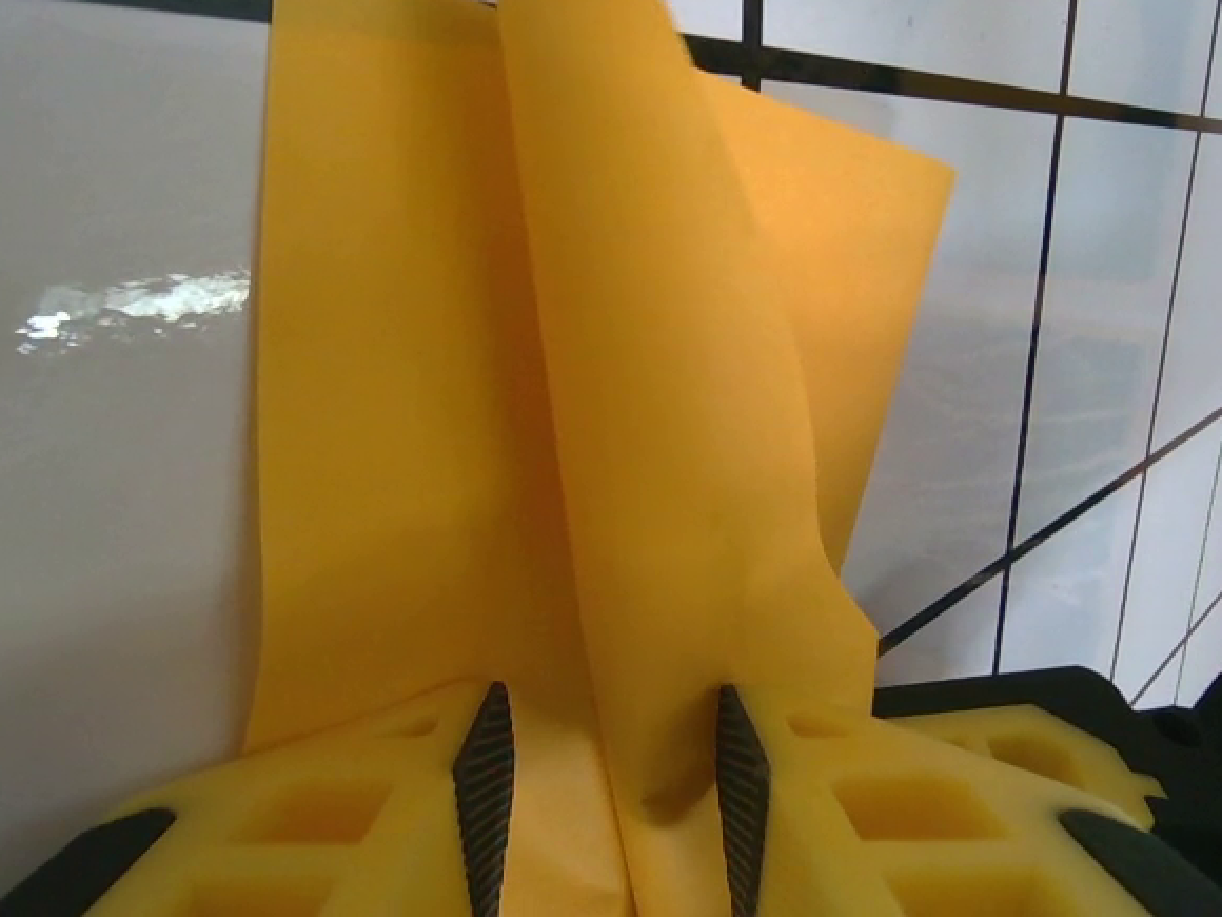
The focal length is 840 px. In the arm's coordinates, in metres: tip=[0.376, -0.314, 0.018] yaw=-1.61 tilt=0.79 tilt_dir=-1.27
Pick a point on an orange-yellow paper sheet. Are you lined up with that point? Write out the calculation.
Orange-yellow paper sheet: at (588, 294)
Spot straight below the gripper: (608, 716)
Offset right in the image ≈ -0.006 m
Offset up in the image ≈ 0.048 m
Image right, in the arm's axes = (cos(yaw), sin(yaw)) = (cos(-1.61), sin(-1.61)) = (-0.039, -0.999)
Image up, in the arm's axes = (-sin(yaw), cos(yaw)) = (0.999, -0.039)
Move = offset right * image right + offset up * image up = -0.006 * (-0.039, -0.999) + 0.048 * (0.999, -0.039) = (0.048, 0.004) m
New position = tip + move = (0.376, -0.314) + (0.048, 0.004) = (0.424, -0.310) m
Length of the move = sqrt(0.048^2 + 0.004^2) = 0.048 m
Lined up (within 0.02 m)? 0.048 >= 0.02, so no
